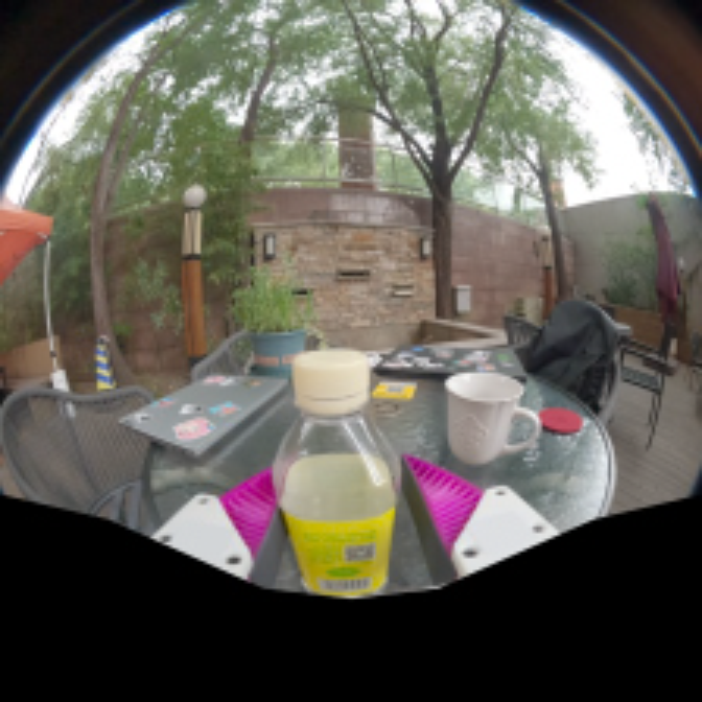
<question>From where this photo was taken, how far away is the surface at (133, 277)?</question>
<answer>85.2 in.</answer>
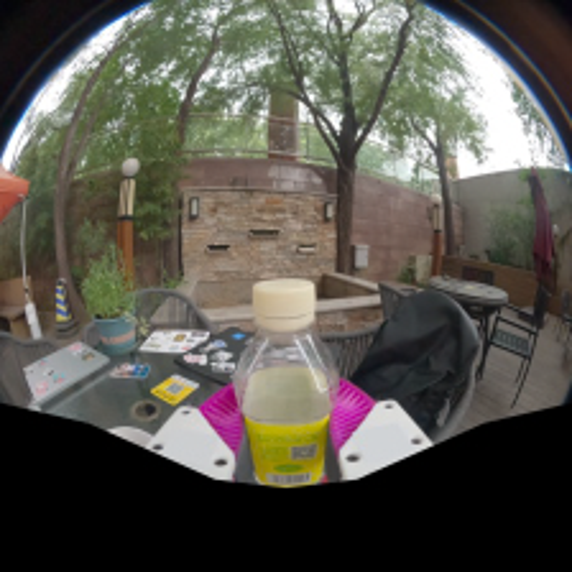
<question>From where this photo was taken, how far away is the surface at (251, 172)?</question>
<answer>122.5 in.</answer>
